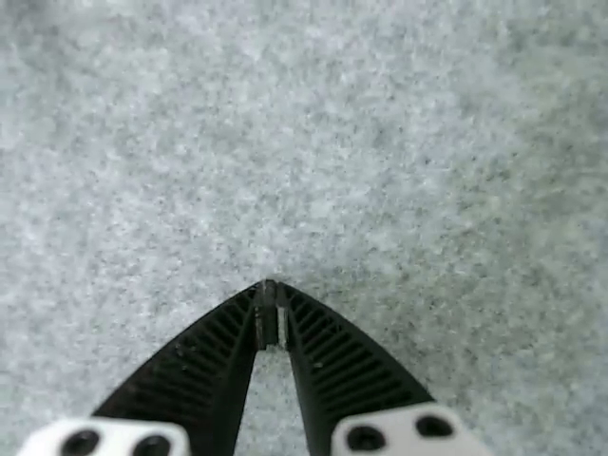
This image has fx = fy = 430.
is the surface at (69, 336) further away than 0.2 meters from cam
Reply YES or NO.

NO

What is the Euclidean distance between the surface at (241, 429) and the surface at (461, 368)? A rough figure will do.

7 centimeters

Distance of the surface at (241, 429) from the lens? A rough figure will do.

13 centimeters

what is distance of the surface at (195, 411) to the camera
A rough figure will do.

8 centimeters

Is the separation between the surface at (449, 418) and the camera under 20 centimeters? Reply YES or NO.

YES

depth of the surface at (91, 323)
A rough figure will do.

13 centimeters

